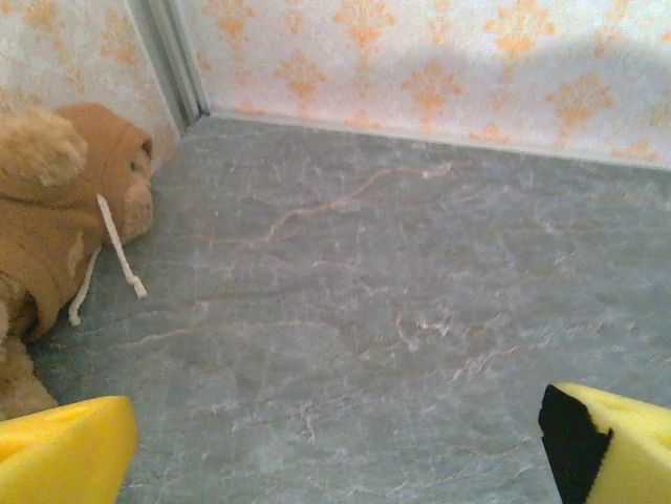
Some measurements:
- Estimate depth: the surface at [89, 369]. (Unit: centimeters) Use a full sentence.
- From the lens, the surface at [89, 369] is about 27.9 centimeters away.
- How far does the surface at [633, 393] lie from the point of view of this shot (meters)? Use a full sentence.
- Looking through the camera, the surface at [633, 393] is about 0.250 meters away.
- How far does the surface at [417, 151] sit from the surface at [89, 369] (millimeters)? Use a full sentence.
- A string stretched from the surface at [89, 369] to the surface at [417, 151] would measure 339 millimeters.
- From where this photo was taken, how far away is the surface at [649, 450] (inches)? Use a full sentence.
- The z-distance from the camera to the surface at [649, 450] is 2.5 inches.
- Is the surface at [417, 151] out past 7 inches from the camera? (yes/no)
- Yes
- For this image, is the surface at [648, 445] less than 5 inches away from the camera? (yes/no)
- Yes
